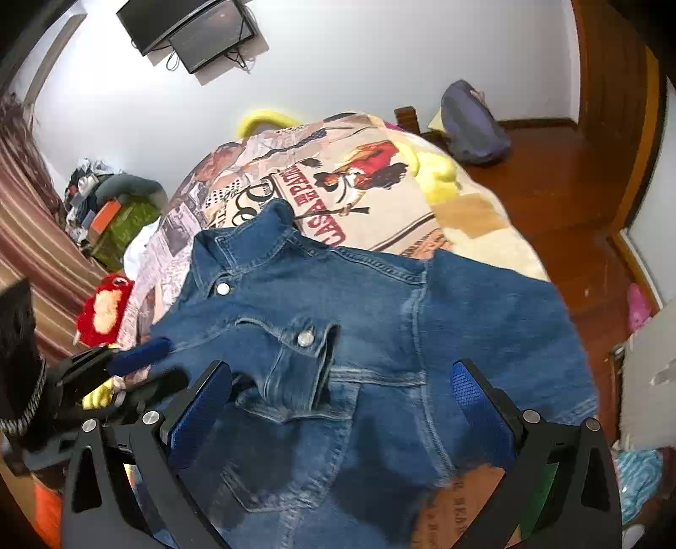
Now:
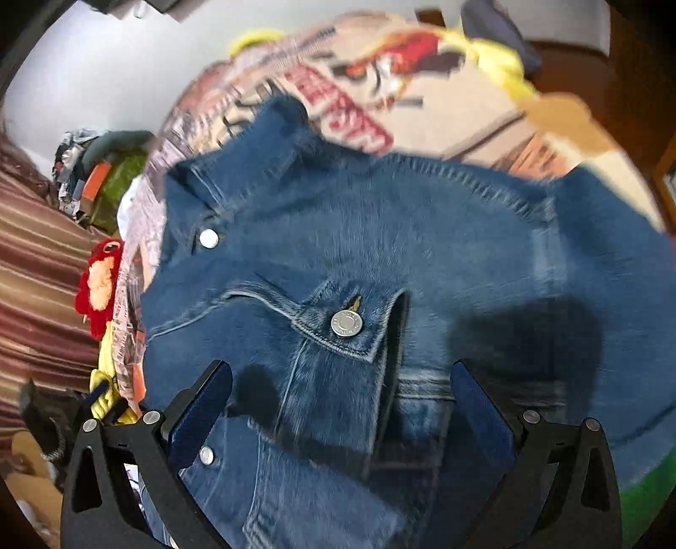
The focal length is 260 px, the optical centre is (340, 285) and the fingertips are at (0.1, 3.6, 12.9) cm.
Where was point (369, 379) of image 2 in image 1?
[314, 367]
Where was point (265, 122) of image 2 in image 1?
[267, 219]
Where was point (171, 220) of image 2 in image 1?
[196, 273]
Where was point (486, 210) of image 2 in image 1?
[388, 280]
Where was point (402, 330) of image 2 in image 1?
[335, 345]
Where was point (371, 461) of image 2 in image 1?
[310, 413]
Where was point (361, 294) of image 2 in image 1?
[314, 324]
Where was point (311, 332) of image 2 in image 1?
[287, 343]
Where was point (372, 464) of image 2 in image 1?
[310, 415]
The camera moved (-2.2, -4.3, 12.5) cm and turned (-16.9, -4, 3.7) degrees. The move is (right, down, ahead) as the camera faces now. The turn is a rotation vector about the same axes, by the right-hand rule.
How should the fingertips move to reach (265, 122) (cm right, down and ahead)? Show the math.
In image 1: (267, 219)
Lens distortion: too large to triangulate
Depth ~ 18.8 cm
Right of the camera ~ -6.6 cm
Down from the camera ~ -14.3 cm
From the fingertips = (right, down, depth) - fingertips = (-6.6, -14.3, 18.8) - (0.1, 3.6, 12.9) = (-6.7, -17.9, 5.9) cm
If I closed now, would that point be between the fingertips? no
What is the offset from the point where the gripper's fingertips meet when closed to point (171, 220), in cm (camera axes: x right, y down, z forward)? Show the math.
In image 1: (196, 273)
Lens distortion: too large to triangulate
Depth ~ 23.8 cm
Right of the camera ~ -18.8 cm
Down from the camera ~ -7.2 cm
From the fingertips = (right, down, depth) - fingertips = (-18.8, -7.2, 23.8) - (0.1, 3.6, 12.9) = (-18.9, -10.8, 10.9) cm
If I closed now, would that point be between the fingertips? no
